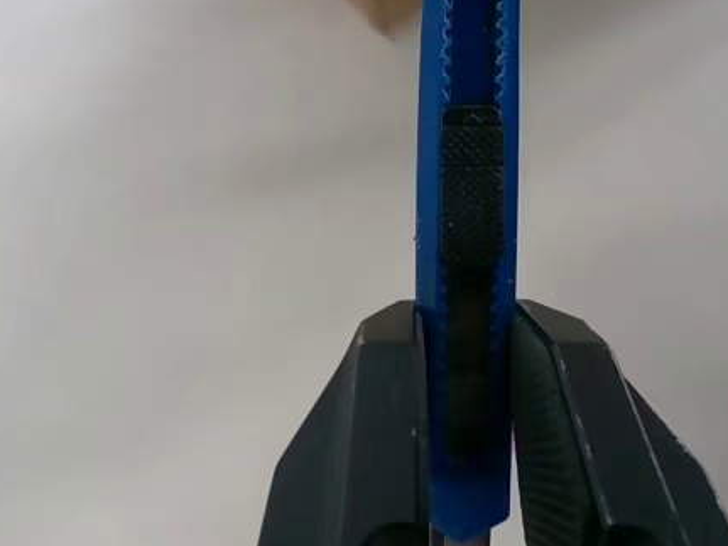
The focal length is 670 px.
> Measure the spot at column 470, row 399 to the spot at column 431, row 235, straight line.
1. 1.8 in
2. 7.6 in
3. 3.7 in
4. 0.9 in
4.
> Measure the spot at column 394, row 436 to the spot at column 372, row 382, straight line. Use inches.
0.3 in
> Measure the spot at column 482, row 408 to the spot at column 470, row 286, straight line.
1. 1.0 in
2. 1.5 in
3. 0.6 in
3.
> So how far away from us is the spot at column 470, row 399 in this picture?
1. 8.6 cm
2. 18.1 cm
1.
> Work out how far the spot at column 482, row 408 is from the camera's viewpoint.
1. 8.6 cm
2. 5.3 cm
1.
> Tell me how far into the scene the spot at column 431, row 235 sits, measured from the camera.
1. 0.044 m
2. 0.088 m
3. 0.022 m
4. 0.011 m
2.
